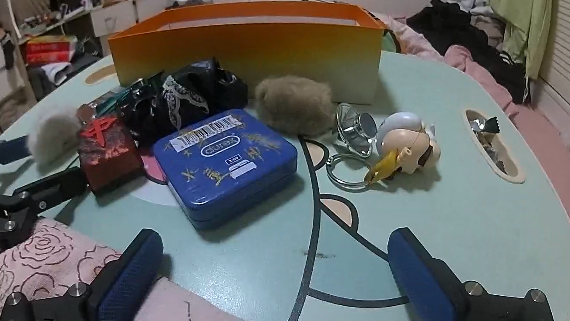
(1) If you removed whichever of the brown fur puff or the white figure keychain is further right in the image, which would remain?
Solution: The brown fur puff.
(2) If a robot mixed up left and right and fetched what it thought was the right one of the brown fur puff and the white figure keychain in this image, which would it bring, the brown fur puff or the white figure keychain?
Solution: The brown fur puff.
